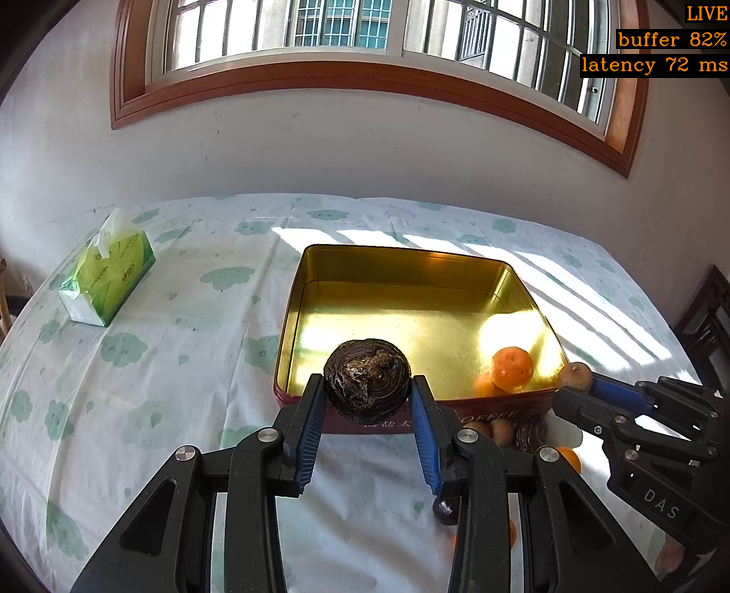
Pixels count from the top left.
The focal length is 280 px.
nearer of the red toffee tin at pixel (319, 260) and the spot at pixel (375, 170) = red toffee tin at pixel (319, 260)
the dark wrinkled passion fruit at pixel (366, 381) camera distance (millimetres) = 106
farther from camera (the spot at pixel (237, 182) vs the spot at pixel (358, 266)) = spot at pixel (237, 182)
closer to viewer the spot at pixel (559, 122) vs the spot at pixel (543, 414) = spot at pixel (543, 414)
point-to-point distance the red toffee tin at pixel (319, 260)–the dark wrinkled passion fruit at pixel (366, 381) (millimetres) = 208
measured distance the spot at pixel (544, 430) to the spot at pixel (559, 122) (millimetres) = 729
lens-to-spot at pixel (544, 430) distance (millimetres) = 174
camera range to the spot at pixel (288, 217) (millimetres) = 427
